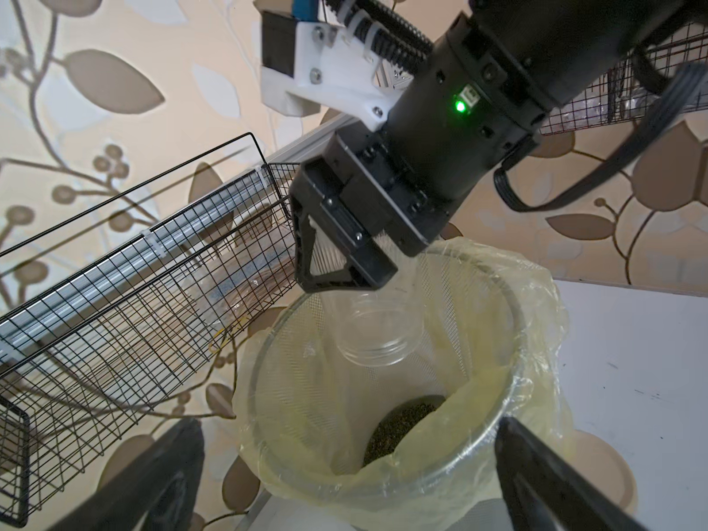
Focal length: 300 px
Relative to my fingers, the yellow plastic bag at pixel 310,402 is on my left.
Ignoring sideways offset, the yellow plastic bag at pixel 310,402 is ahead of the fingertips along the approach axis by 19.0 centimeters.
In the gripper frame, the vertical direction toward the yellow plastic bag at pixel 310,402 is down.
